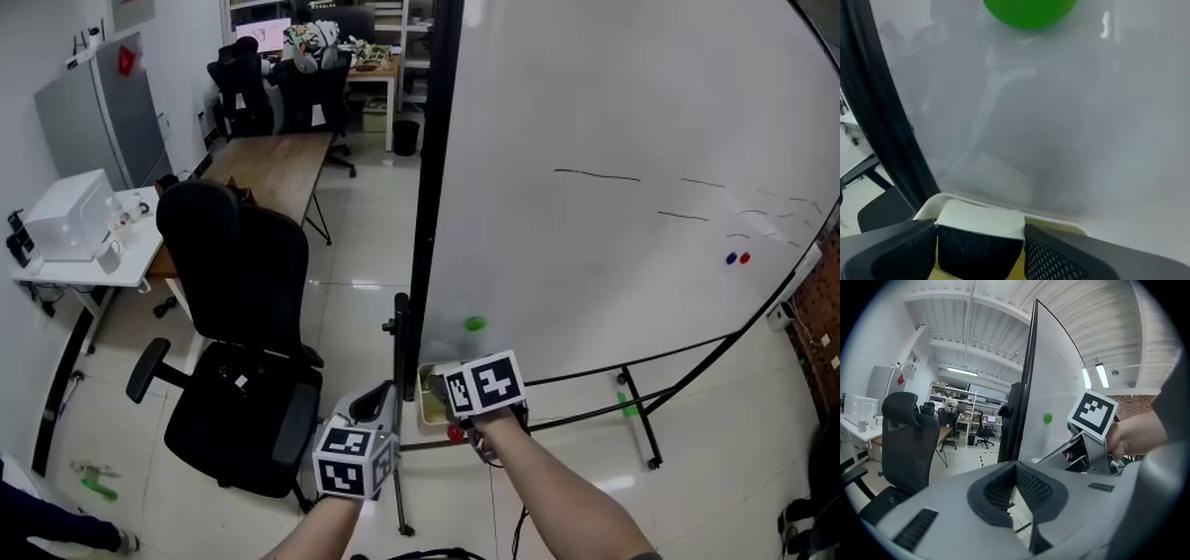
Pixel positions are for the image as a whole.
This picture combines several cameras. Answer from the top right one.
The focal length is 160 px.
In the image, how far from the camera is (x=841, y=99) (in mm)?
1286

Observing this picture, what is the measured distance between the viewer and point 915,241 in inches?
2.82

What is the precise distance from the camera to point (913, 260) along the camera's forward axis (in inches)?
2.73

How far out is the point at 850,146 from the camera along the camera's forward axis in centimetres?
154.0

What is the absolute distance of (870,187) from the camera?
1.504 meters

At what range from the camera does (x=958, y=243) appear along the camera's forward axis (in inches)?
3.51

